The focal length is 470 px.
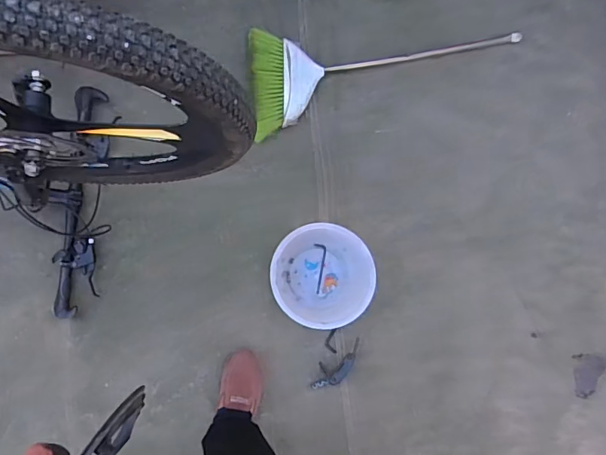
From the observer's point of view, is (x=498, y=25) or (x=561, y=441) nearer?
(x=561, y=441)

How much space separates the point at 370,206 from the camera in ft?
4.28

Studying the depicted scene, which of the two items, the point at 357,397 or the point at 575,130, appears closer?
the point at 357,397

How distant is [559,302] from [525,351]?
0.17 metres

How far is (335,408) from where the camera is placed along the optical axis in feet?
4.02

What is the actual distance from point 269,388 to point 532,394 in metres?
0.68

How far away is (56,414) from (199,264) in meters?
0.50

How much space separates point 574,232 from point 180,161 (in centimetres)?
120.1

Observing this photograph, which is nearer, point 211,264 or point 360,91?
point 211,264

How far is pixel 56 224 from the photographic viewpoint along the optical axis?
106.5cm

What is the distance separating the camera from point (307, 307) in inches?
47.18

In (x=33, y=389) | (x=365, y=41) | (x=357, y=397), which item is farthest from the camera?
(x=365, y=41)

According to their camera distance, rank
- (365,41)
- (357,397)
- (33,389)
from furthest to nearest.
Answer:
(365,41)
(357,397)
(33,389)

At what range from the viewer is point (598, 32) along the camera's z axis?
4.968 ft

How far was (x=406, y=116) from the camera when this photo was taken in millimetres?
1363

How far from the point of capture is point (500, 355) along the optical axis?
4.344ft

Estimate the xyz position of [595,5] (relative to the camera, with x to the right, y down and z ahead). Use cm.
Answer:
(82.3, -63.3, 152.1)

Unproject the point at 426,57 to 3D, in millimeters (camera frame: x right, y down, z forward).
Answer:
(330, -469, 1393)

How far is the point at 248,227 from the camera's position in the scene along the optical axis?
1.20 metres

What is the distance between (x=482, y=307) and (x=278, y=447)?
65.7 cm

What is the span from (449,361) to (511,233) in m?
0.40

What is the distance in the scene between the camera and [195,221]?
3.825 ft

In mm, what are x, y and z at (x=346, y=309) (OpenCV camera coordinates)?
(101, 207, 1197)
